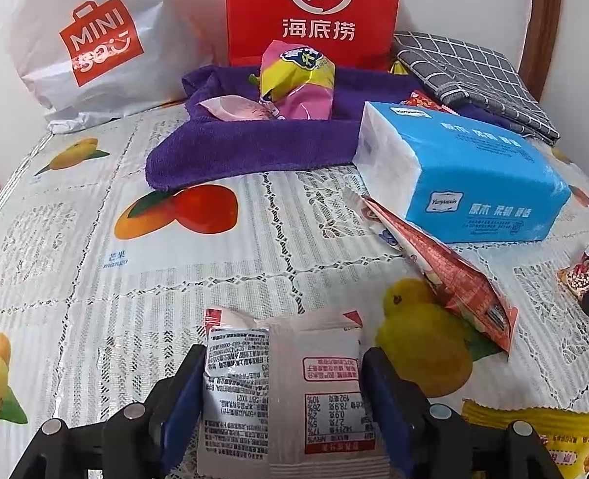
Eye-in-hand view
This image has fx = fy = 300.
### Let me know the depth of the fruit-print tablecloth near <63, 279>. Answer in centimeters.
around 13.8 centimeters

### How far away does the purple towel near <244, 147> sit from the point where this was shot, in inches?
around 7.9 inches

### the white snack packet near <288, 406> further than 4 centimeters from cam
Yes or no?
yes

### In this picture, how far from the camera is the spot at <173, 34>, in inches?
around 10.7 inches

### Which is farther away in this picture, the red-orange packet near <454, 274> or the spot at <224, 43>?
the spot at <224, 43>

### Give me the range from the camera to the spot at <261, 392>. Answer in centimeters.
around 9.1 centimeters

